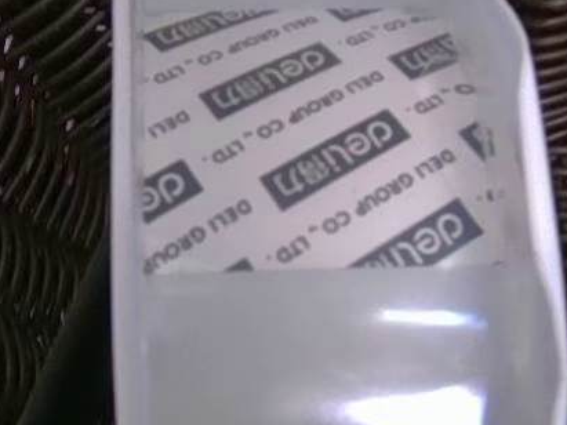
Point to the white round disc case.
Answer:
(330, 352)

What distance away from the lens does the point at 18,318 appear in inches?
7.12

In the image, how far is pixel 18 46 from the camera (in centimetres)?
17.4

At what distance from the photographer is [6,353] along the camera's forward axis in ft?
0.572

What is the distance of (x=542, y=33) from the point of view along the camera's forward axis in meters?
0.196

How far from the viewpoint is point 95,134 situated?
0.205 m

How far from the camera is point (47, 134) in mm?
193

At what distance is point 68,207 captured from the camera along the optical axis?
203mm
